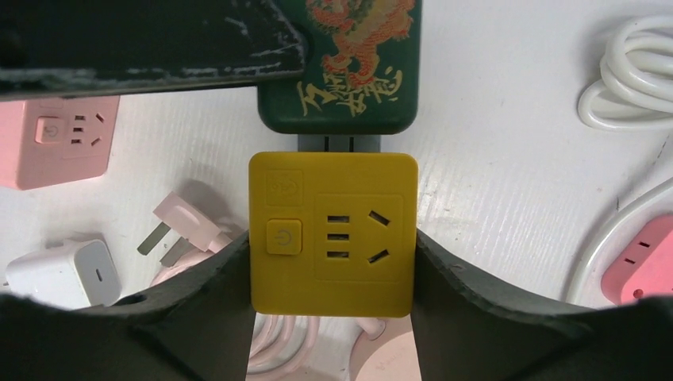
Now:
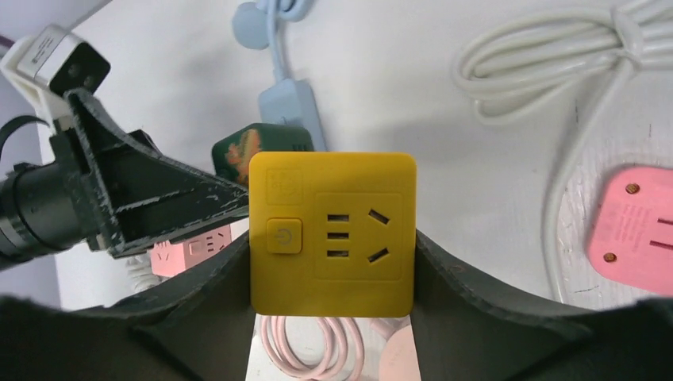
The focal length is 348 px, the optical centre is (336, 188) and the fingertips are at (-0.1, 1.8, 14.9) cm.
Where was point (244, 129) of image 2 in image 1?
out of view
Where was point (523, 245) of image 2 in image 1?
[555, 260]
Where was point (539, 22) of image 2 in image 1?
out of view
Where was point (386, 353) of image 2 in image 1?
[378, 356]
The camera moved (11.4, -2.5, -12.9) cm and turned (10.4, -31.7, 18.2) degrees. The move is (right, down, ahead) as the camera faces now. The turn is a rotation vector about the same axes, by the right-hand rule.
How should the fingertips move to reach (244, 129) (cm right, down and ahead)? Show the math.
Same point in image 1: out of view, so can't triangulate
Depth ≈ 23.9 cm
Right of the camera = (x − centre x) × depth / focal length = (244 − 336) × 23.9 / 348 = -6.3 cm
Down from the camera = (y − centre y) × depth / focal length = (129 − 188) × 23.9 / 348 = -4.1 cm
From the fingertips = (right, down, depth) − fingertips = (-6.3, -4.1, 23.9) − (-0.1, 1.8, 14.9) = (-6.2, -5.9, 9.0) cm
Between the fingers? no
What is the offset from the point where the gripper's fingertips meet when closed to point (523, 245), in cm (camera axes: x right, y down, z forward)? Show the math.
Same point in image 1: (555, 260)
Lens distortion: small
Without the rotation = (555, 260) rotated by (-10.4, 31.7, -18.2) degrees = (1135, 233)
Disparity in x = 1135 − 523 = 612 px
Pixels from centre = 1135 − 336 = 799 px
Depth = (focal length × move right − pixels from centre × move ahead) / disparity = (348 × 11.4 − 799 × (-12.9)) / 612 = (3967.2 − (-10307.1)) / 612 = 14274.3 / 612 = 23.3 cm
Right of the camera = (x − centre x) × depth / focal length = (523 − 336) × 23.3 / 348 = 12.5 cm
Down from the camera = (y − centre y) × depth / focal length = (245 − 188) × 23.3 / 348 = 3.8 cm
From the fingertips = (right, down, depth) − fingertips = (12.5, 3.8, 23.3) − (-0.1, 1.8, 14.9) = (12.6, 2.0, 8.4) cm
Between the fingers? no
